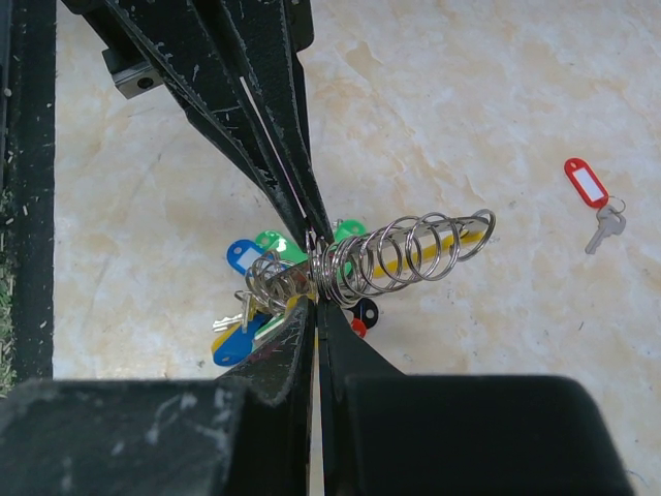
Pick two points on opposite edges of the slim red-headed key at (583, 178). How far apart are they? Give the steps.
Real span ≈ 4.9 cm
Endpoints: (570, 158), (602, 206)
Span in pixels = √((602 - 570)² + (206 - 158)²) = 58 px
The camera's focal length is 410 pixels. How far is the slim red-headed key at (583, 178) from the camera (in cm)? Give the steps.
Distance from the camera = focal length · real span / span in pixels = 410 · 4.9 / 58 = 34.6 cm
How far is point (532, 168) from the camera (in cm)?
34.1
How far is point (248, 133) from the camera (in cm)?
12.0
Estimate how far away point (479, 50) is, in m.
0.376
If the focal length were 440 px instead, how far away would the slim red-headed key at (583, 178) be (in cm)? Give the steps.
Distance from the camera = focal length · real span / span in pixels = 440 · 4.9 / 58 = 37.2 cm
